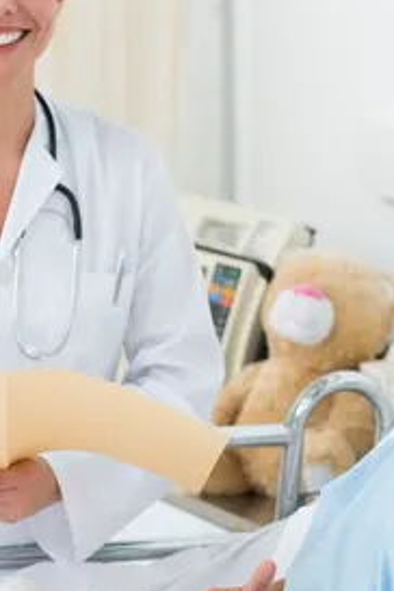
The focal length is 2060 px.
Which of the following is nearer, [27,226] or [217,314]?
[27,226]

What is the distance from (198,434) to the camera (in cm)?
220

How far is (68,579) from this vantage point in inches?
92.1

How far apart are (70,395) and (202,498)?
129 centimetres

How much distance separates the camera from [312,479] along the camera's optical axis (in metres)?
3.20

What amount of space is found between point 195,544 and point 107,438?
1.07 feet

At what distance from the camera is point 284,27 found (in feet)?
12.7

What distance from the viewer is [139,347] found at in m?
2.51

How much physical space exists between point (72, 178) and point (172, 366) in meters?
0.25

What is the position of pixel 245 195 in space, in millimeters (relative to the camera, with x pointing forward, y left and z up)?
(4017, -95, 194)

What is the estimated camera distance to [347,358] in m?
3.29

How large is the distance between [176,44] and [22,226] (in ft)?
4.93

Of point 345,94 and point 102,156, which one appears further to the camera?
point 345,94

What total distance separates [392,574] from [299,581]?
0.15 meters

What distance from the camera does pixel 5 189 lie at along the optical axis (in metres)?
2.42

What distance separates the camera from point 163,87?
3.83 metres

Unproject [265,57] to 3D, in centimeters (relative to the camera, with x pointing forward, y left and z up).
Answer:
(393, -13, 45)

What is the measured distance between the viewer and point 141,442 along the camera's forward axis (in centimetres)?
220

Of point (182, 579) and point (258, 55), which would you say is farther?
point (258, 55)

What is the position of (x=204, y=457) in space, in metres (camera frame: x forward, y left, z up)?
(2.22, -0.01, -0.17)

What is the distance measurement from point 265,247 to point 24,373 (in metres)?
1.52
